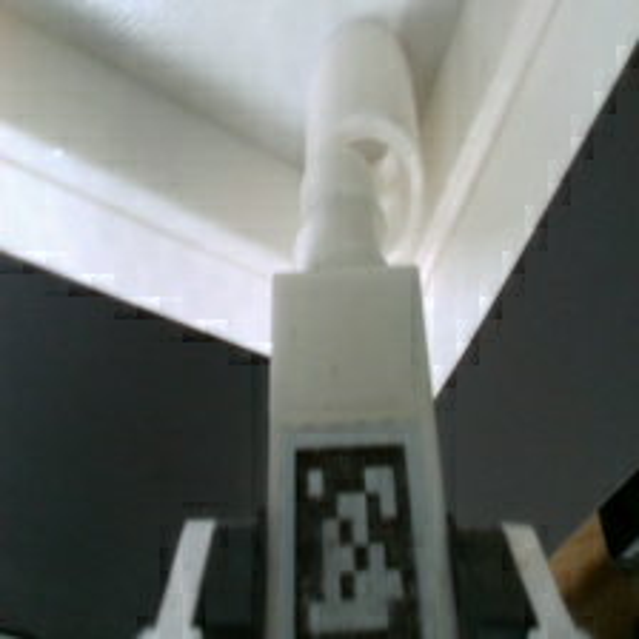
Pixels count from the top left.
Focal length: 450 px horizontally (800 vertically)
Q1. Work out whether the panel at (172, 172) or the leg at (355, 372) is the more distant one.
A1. In terms of distance to the camera, between the panel at (172, 172) and the leg at (355, 372) the larger belongs to the panel.

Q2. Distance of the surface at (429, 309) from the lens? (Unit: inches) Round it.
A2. The surface at (429, 309) sits 6 in from the camera.

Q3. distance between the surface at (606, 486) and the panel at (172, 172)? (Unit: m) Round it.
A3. Taking depth into account, the surface at (606, 486) and the panel at (172, 172) are 0.24 m apart.

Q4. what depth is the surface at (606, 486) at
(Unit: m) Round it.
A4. The range from the camera to the surface at (606, 486) is 0.25 m.

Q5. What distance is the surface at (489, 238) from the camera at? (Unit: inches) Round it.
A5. The camera sees the surface at (489, 238) at a depth of 5 in.

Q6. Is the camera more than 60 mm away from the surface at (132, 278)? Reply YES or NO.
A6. YES

